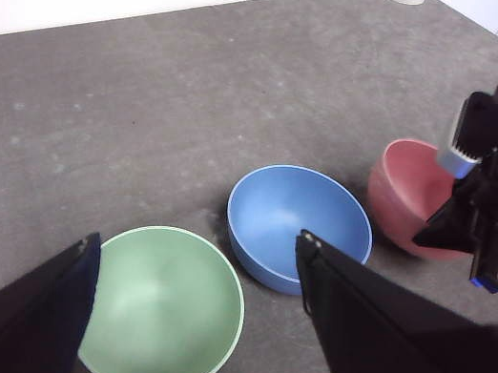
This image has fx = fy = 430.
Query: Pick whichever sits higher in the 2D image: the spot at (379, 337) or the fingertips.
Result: The fingertips
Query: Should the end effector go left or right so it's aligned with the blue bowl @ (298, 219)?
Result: Right
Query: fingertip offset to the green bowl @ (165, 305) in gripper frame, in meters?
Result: Left by 0.035 metres, down by 0.220 metres and forward by 0.242 metres
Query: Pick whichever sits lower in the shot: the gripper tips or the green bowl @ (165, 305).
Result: The green bowl @ (165, 305)
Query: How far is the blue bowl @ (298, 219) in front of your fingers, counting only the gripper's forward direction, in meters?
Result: 0.341 metres
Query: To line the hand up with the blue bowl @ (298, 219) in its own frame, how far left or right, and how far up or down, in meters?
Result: Right by 0.116 metres and down by 0.177 metres
